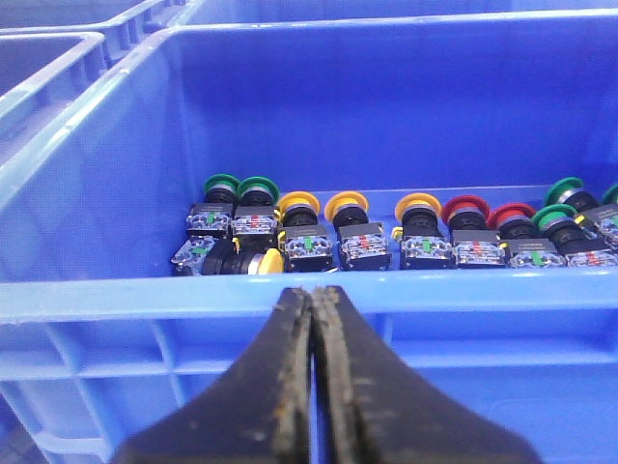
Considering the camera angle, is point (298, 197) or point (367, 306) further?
point (298, 197)

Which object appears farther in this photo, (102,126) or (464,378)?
(102,126)

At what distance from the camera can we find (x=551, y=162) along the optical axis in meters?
0.448

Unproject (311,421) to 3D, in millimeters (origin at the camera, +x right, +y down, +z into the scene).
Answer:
(1, 61, 139)

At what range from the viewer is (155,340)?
5.75 inches

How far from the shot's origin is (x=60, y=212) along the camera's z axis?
0.212 metres

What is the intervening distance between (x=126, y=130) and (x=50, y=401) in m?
0.166

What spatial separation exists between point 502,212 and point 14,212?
33.4cm

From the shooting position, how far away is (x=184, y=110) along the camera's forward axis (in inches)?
15.81

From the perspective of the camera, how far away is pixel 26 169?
19.5 cm

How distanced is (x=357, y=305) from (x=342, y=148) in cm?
31.5

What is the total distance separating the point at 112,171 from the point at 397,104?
24.9 centimetres

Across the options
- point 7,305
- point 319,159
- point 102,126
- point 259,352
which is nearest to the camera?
point 259,352

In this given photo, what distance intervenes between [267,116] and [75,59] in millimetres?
154

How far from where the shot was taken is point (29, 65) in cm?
40.0

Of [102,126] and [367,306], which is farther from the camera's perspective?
[102,126]

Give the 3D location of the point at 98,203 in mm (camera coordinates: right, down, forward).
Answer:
(-110, -5, 249)

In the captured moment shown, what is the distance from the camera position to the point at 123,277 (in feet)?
0.899

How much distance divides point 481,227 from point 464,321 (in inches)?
9.66

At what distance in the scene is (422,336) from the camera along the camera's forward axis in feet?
0.501

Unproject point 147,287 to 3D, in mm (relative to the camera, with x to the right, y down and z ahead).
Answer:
(-47, 22, 138)

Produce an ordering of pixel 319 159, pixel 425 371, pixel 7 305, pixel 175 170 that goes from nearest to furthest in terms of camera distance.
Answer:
1. pixel 7 305
2. pixel 425 371
3. pixel 175 170
4. pixel 319 159

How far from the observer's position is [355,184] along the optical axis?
1.505 feet
